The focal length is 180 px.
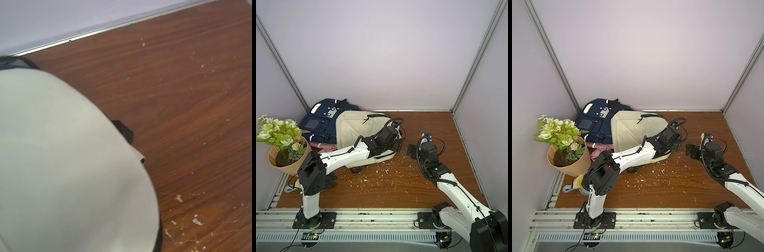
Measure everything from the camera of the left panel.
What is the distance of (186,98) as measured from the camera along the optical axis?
1.036ft

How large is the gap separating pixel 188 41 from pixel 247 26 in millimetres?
160

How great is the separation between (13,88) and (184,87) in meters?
0.26

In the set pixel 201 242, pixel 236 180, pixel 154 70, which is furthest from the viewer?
pixel 154 70

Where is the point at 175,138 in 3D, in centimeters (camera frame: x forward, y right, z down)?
(27.9, 8.0, 2.0)

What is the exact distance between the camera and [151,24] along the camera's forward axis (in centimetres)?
41.8

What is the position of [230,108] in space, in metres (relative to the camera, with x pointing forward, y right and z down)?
(0.306, 0.185, -0.028)

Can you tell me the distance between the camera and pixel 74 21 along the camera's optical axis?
402 mm

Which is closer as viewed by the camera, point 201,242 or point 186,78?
point 201,242

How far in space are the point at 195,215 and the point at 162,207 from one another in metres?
0.05

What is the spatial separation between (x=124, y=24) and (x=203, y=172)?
1.095ft

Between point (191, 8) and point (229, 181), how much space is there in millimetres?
393

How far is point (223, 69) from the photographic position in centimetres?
34.9

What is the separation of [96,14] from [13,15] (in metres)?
0.15

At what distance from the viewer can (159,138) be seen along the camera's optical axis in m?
0.28

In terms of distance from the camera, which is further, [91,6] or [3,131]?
[91,6]

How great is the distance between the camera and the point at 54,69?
35.6 cm

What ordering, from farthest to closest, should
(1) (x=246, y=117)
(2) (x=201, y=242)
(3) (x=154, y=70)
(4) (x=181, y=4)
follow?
(4) (x=181, y=4)
(3) (x=154, y=70)
(1) (x=246, y=117)
(2) (x=201, y=242)

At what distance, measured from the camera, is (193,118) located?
0.30m

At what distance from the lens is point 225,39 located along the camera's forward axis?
390mm

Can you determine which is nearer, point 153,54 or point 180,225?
point 180,225

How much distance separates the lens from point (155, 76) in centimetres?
34.5

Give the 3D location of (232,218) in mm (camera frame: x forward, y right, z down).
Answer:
(223, 147, 119)
